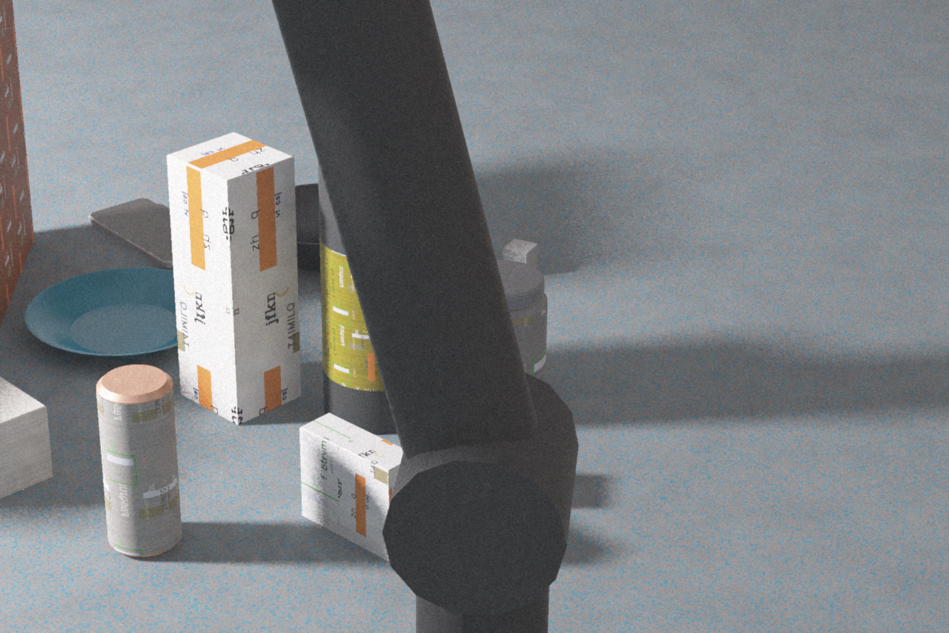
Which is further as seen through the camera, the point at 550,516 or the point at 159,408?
the point at 159,408

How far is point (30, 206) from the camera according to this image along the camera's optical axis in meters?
1.97

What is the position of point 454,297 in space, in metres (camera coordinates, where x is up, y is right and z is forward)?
(0.010, -0.011, 1.163)

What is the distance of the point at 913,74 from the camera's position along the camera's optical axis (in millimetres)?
2425

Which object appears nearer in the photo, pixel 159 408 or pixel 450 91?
pixel 450 91

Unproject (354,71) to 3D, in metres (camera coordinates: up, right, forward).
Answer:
(0.128, -0.063, 1.103)

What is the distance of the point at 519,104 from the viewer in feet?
7.63

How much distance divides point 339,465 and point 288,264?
0.22 meters

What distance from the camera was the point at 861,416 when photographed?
5.623ft

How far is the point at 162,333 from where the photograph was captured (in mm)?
1821

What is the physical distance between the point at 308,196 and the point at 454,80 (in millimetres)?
434

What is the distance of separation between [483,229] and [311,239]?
32.88 inches

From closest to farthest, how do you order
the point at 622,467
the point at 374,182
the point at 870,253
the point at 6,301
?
the point at 374,182, the point at 622,467, the point at 6,301, the point at 870,253

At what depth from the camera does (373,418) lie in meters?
1.67

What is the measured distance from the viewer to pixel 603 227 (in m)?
2.04

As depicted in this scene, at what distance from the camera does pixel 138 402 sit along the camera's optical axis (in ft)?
4.78

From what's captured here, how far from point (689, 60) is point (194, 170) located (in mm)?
979

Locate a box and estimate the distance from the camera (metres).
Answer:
(348,480), 1.518 metres
